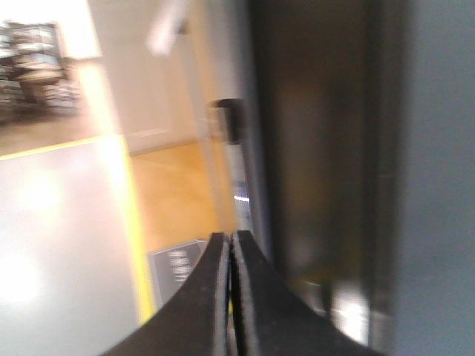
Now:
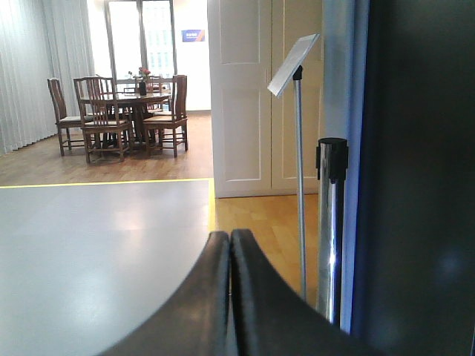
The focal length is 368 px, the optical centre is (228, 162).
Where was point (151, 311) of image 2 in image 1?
[76, 288]
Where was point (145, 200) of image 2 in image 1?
[46, 171]
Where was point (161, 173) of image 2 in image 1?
[54, 136]
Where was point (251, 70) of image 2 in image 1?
[136, 12]
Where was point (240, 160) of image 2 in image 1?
[142, 112]
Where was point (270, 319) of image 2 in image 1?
on the gripper
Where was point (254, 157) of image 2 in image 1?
[157, 106]
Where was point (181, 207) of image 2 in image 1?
[88, 171]
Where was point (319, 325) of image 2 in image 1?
on the gripper
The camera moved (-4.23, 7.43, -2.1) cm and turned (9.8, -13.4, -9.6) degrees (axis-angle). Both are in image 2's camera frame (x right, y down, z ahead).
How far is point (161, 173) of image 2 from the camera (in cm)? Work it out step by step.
Same point in image 1: (54, 136)
Lens distortion: small
Corrected for the turn = (54, 136) rotated by (-9.8, 13.4, 9.6) degrees = (152, 179)
Disparity in x = 152 - 161 = -9 px, too small to triangulate
Depth ≈ 377.1 cm
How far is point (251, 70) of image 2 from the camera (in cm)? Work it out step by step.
Same point in image 1: (136, 12)
Lens distortion: small
Corrected for the turn = (136, 12) rotated by (-9.8, 13.4, 9.6) degrees = (245, 79)
Disparity in y = 79 - 70 = 9 px, too small to triangulate
Depth ≈ 278.9 cm
